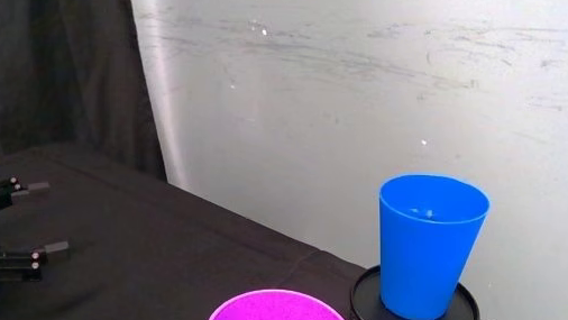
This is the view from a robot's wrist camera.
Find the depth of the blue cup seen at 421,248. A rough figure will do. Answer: 25 centimetres.
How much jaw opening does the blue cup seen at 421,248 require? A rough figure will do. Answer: 5 centimetres.
